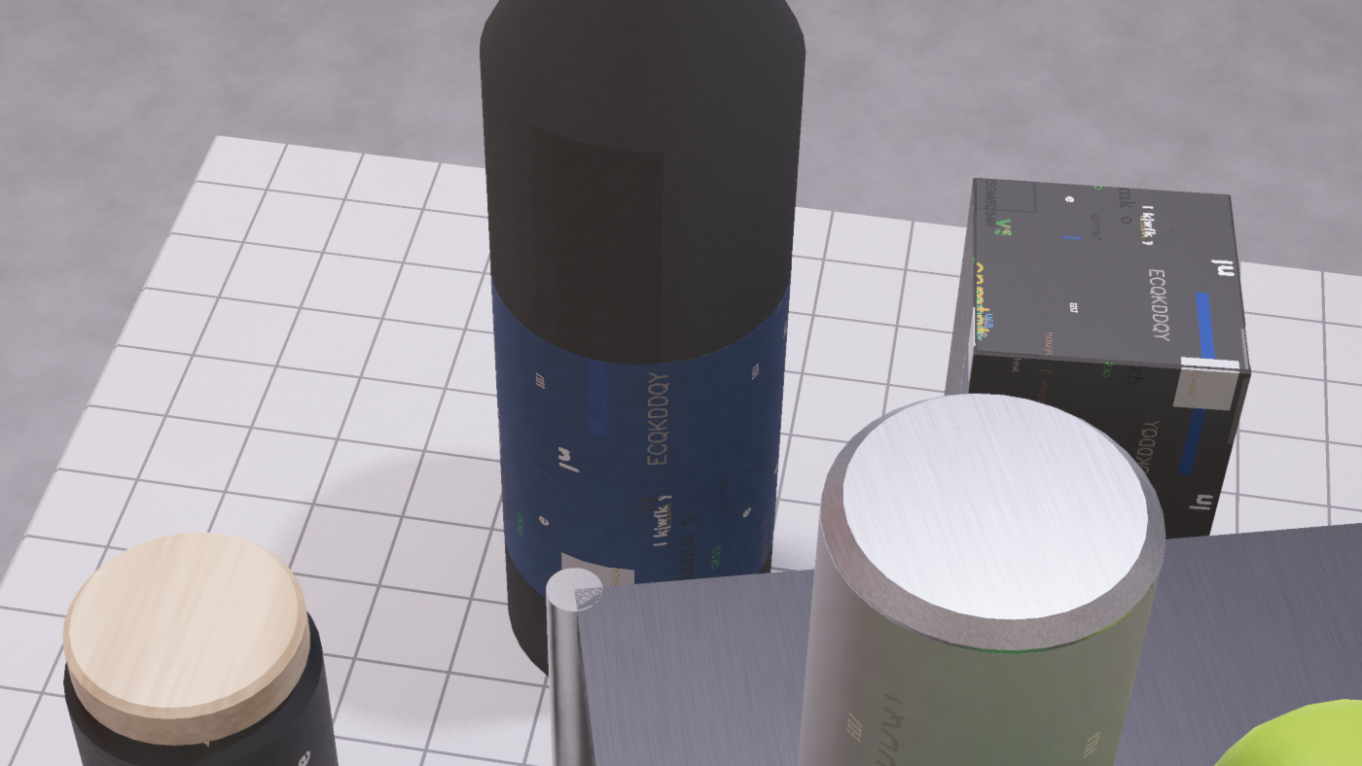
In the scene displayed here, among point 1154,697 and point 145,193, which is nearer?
point 1154,697

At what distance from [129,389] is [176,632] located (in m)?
0.28

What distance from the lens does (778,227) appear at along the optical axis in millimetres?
673

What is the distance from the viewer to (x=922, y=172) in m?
2.00

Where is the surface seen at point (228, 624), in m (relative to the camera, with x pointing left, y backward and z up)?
(0.117, -0.628, -0.062)

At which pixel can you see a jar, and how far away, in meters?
[196, 659], 0.619 meters

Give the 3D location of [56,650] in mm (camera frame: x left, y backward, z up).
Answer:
(205, -800, -88)

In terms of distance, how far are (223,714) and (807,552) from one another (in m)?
0.28

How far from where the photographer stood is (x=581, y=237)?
64.9 centimetres

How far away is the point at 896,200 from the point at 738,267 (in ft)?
4.34

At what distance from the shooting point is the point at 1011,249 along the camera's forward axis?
0.64m

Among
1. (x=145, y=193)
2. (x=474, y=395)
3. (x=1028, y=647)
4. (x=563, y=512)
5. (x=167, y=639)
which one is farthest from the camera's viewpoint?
(x=145, y=193)

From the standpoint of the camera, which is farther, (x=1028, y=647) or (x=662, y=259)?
(x=662, y=259)

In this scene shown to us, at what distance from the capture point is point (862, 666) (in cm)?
46.4

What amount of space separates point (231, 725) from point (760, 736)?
0.14 meters

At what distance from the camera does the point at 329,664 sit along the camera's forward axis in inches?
31.42

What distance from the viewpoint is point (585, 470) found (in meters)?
0.71

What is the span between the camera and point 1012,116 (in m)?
2.05
